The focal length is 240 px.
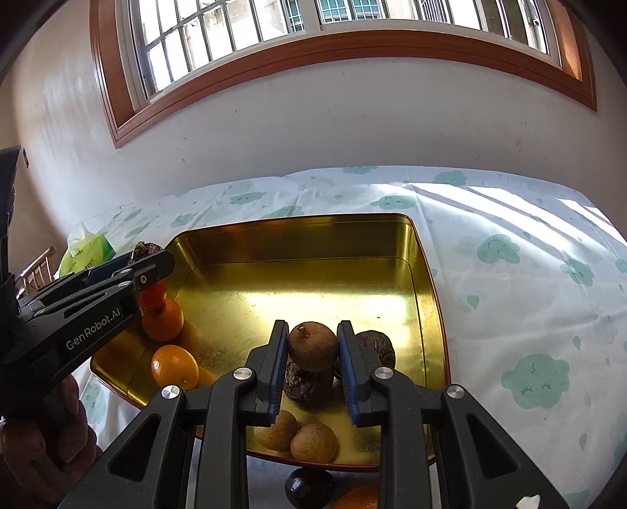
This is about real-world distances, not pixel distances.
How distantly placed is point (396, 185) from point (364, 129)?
0.699ft

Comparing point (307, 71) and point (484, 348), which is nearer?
point (484, 348)

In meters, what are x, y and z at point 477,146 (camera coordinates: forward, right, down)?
(0.396, 0.367, -0.269)

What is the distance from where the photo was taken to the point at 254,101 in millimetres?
458

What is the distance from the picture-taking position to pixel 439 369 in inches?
3.93

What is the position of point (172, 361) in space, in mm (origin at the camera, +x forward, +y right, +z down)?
(136, -95, 64)

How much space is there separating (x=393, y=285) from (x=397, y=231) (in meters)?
0.045

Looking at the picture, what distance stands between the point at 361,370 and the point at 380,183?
12.84 inches

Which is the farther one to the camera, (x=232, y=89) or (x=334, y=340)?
(x=232, y=89)

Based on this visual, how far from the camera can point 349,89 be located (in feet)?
1.314

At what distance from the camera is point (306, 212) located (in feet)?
1.024

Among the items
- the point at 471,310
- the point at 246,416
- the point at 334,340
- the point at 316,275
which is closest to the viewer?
the point at 246,416

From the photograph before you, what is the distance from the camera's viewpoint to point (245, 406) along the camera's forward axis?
6.5 cm

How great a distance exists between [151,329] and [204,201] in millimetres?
320

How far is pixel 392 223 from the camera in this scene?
0.189 meters

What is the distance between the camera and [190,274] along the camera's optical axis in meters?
0.253

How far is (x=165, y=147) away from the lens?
57.9cm

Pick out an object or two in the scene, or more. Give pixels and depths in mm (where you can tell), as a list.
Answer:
- dark fruit (308,486)
- orange (359,499)
- small brown fruit (312,345): 100 mm
